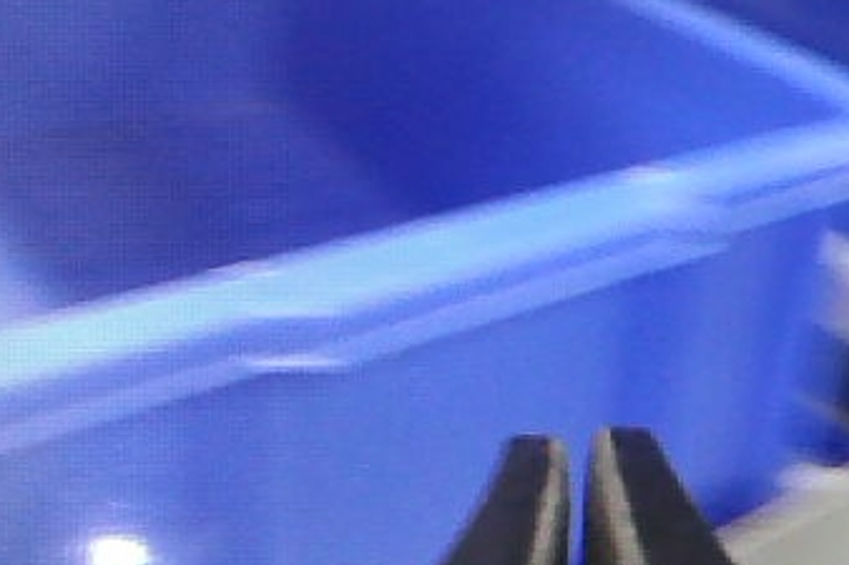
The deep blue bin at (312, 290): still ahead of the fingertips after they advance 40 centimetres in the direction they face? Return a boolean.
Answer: false
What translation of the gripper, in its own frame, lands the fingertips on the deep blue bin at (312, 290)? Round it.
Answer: 6 centimetres left, 5 centimetres down, 15 centimetres forward
